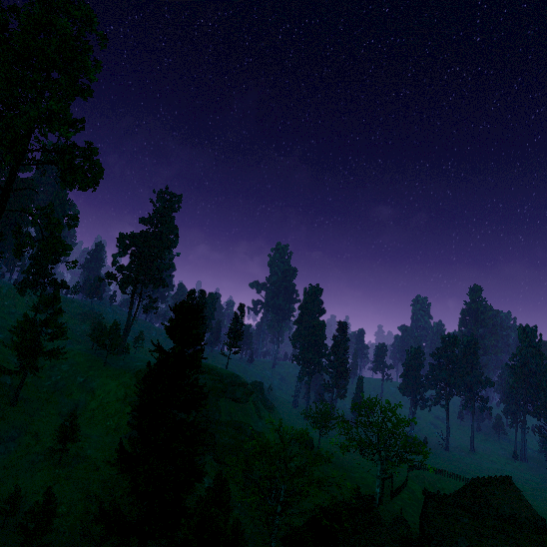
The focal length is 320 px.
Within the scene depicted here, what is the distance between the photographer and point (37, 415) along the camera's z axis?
44.8 metres

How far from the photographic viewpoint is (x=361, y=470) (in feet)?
218

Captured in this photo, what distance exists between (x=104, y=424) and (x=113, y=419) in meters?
1.37

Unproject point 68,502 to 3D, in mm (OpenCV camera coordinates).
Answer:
(-22516, 24976, 34295)

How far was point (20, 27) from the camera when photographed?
1642 inches

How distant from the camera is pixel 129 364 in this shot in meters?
63.2

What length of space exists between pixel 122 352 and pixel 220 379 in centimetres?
2260

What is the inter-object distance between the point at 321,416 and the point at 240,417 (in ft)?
56.4

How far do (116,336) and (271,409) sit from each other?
1629 inches

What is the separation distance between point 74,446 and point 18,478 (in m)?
7.03

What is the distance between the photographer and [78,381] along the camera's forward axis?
180ft

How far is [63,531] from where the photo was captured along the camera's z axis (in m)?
31.2

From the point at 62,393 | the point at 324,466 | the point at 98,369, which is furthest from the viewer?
the point at 324,466

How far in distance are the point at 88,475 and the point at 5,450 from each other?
10.3m

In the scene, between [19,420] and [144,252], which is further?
[144,252]

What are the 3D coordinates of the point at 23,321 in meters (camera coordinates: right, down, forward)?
(-36.30, 7.01, 44.66)

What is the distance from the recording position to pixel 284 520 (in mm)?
42652

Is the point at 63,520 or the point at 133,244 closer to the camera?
the point at 63,520

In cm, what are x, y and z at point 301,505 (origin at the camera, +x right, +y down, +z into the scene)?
(395, 3428, 4806)

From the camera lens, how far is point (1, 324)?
68.0 m

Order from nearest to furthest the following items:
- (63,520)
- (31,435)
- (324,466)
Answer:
(63,520), (31,435), (324,466)

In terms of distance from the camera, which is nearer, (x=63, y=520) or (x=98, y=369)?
(x=63, y=520)

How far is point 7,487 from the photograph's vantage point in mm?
33688
